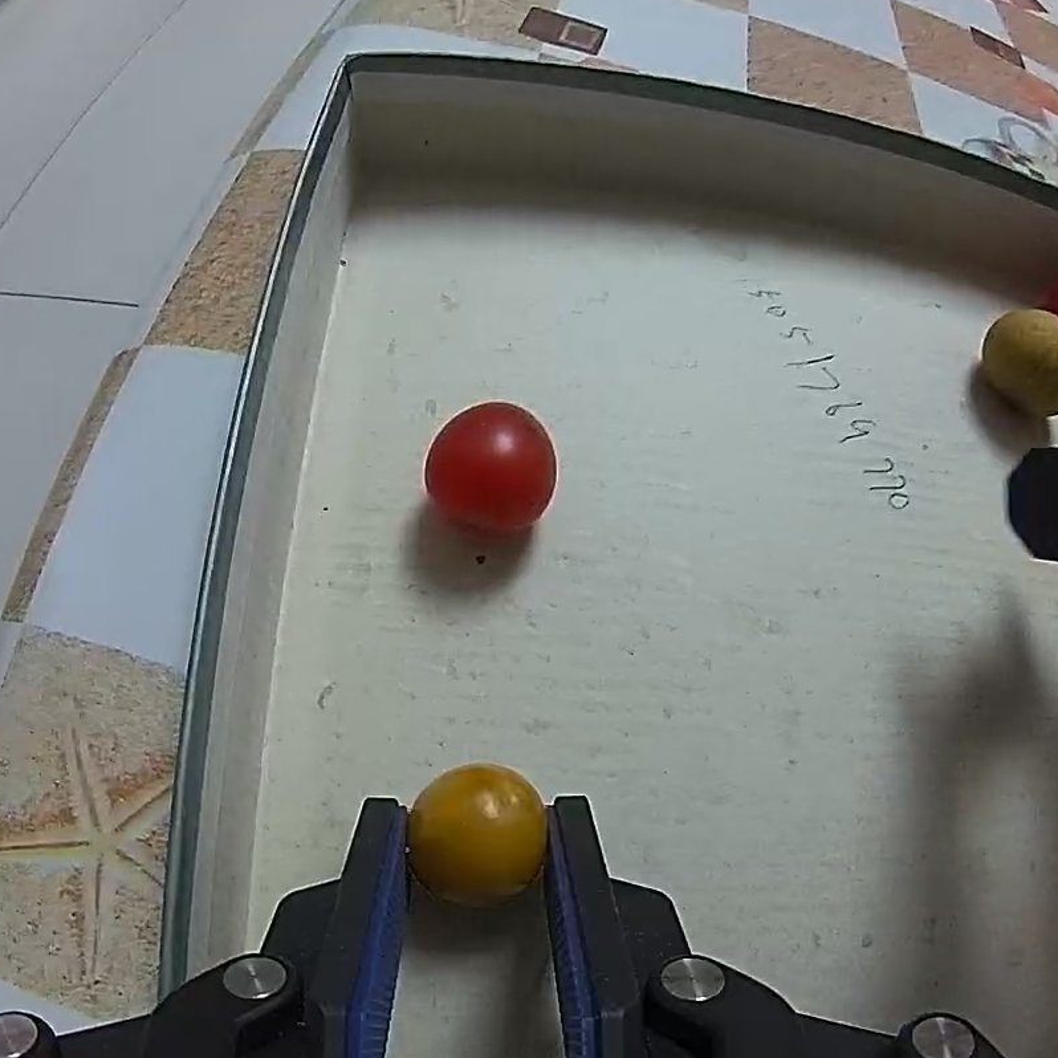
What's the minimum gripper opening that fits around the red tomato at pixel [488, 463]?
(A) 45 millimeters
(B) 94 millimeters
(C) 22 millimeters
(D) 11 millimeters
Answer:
C
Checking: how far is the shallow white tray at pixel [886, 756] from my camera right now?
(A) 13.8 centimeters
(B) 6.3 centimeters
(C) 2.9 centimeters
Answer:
A
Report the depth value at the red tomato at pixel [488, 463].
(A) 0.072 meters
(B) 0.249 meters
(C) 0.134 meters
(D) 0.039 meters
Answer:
C
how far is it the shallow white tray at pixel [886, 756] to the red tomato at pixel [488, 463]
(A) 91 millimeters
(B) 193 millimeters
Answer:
A
